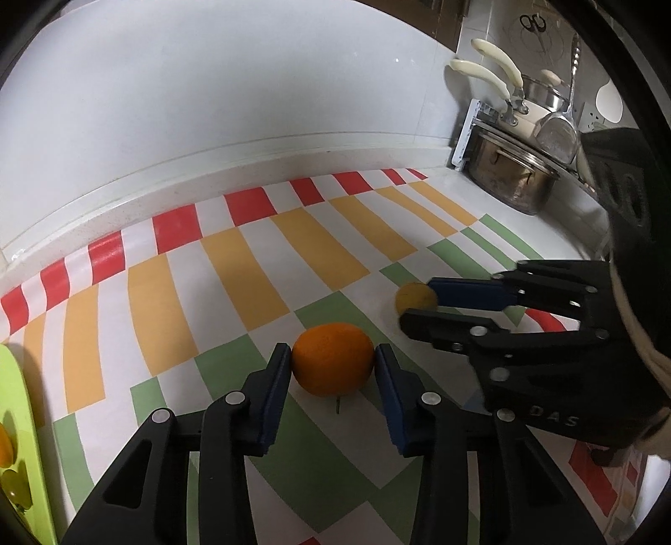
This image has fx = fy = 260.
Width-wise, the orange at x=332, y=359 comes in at 3.7 cm.
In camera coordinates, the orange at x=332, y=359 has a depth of 10.5 cm.
